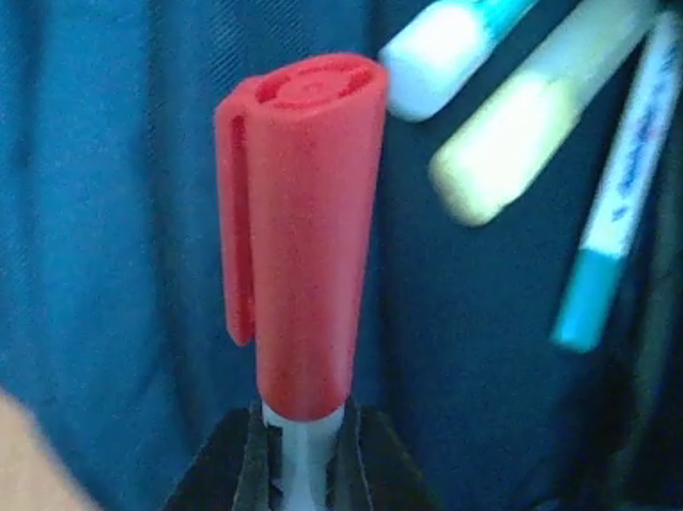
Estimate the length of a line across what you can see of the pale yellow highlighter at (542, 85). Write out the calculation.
Real size ≈ 2.3 cm
Endpoints: (522, 65), (578, 120)
Size in the image = √((578 − 522)² + (120 − 65)²) = 78 px
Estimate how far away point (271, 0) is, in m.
0.149
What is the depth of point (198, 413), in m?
0.146
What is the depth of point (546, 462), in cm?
22.2
